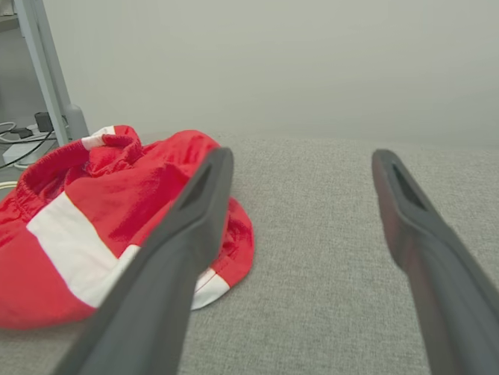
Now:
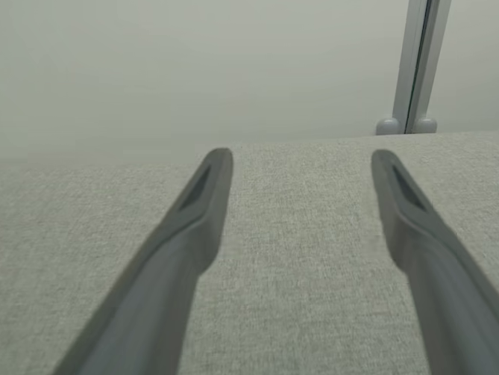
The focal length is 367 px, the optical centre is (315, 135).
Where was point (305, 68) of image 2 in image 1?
[448, 88]
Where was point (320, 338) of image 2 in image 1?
[493, 259]
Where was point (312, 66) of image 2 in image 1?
[455, 87]
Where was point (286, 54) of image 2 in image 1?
[434, 75]
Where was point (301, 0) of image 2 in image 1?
[454, 31]
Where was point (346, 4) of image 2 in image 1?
[495, 36]
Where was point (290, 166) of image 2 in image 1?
[454, 161]
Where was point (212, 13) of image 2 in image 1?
[378, 38]
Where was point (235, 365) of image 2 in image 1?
hidden
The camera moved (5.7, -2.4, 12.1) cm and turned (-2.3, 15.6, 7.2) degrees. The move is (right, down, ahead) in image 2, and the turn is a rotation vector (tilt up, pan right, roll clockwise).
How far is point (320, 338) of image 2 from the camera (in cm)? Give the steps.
Same point in image 1: (493, 259)
Lens distortion: small
Corrected for the turn = (493, 259) rotated by (2.3, -15.6, -7.2) degrees = (392, 218)
Parallax in y = 218 - 338 = -120 px
Pixels from centre = 218 - 135 = 83 px
Depth = (focal length · move down - pixels from centre · move ahead) / parallax = (367 · (-2.4) - 83 · 12.1) / (-120) = (-880.8 - 1004.3) / (-120) = -1885.1 / (-120) = 15.7 cm
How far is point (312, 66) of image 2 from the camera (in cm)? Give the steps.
Same point in image 1: (455, 87)
Lens distortion: small
Corrected for the turn = (455, 87) rotated by (2.3, -15.6, -7.2) degrees = (342, 65)
Parallax in x = 342 - 312 = 30 px
Pixels from centre = 342 - 315 = 27 px
Depth = (focal length · move right - pixels from centre · move ahead) / parallax = (367 · 5.7 - 27 · 12.1) / 30 = (2091.9 - 326.7) / 30 = 1765.2 / 30 = 58.8 cm
